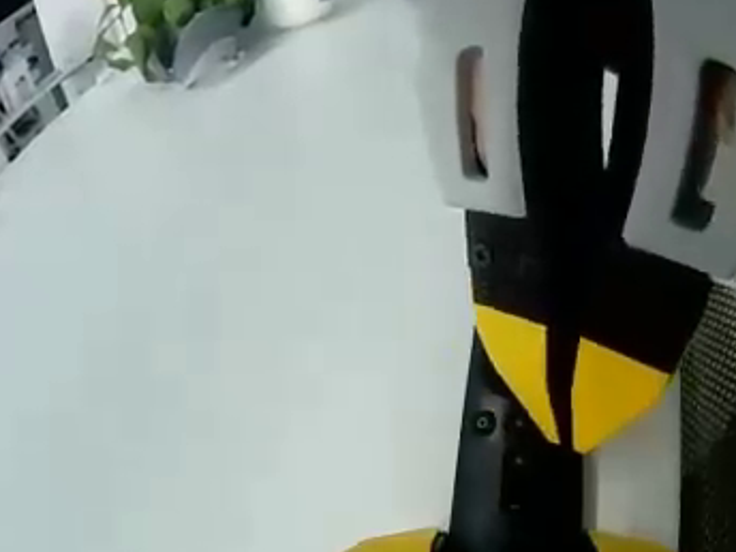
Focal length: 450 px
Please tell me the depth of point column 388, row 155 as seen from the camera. 26.5 centimetres
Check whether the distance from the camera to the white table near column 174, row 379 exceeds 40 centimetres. no
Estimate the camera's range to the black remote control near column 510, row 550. 9.2 centimetres
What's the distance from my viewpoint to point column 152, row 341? 21.4 centimetres
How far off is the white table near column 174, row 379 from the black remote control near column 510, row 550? 16.1 centimetres
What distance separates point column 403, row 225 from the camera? 21.7 centimetres
